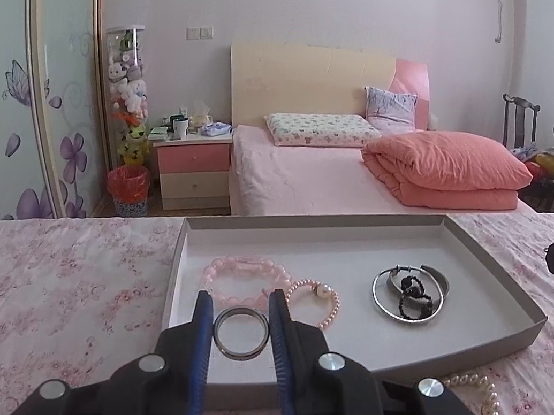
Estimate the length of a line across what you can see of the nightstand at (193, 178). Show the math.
Physical size ≈ 45.9 cm
Edge pixels: (192, 134), (195, 208)
Apparent size = √((195 - 192)² + (208 - 134)²) = 74 px
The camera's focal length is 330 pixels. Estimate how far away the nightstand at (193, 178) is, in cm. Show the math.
Distance = focal length × physical size / apparent size = 330 × 45.9 / 74 = 204.7 cm
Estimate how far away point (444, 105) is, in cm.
219.4
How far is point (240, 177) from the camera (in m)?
1.513
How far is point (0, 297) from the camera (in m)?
0.266
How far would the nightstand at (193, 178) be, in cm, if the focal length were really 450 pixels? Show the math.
Distance = focal length × physical size / apparent size = 450 × 45.9 / 74 = 279.1 cm
